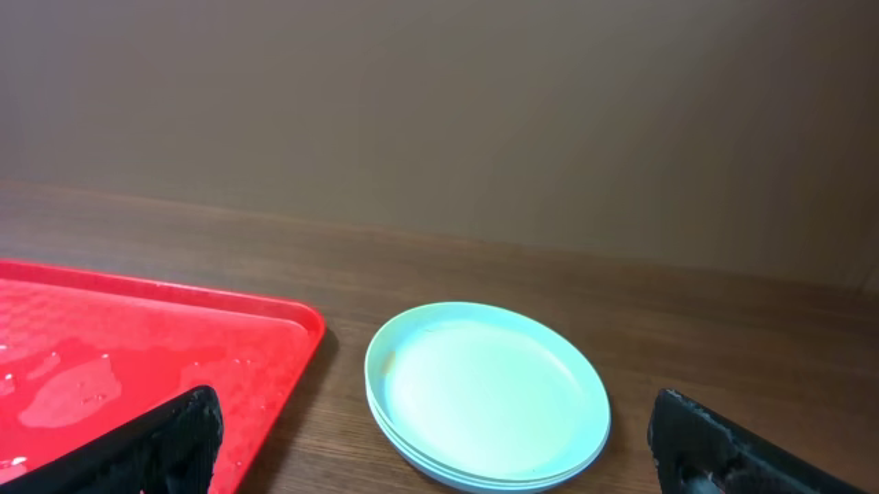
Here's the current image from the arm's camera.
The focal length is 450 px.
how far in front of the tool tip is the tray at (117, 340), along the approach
Approx. 23.0 centimeters.
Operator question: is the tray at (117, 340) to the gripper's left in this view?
yep
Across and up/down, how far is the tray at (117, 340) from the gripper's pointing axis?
Left 26.9 centimeters / down 15.6 centimeters.
